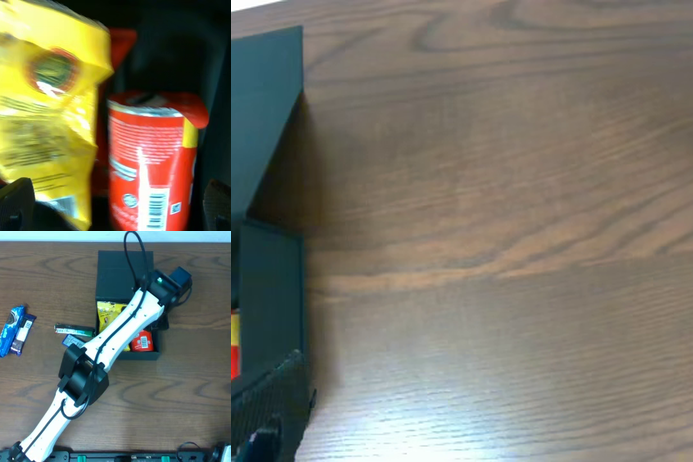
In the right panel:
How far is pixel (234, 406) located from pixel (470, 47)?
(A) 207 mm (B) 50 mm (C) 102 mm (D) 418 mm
D
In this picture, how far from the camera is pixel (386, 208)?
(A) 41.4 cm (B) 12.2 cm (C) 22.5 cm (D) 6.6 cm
A
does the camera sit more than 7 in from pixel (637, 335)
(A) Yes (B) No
A
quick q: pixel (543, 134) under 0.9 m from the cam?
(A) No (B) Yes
B
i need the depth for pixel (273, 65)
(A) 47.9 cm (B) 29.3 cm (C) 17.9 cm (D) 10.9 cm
A
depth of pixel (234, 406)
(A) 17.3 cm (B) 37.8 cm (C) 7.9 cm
C
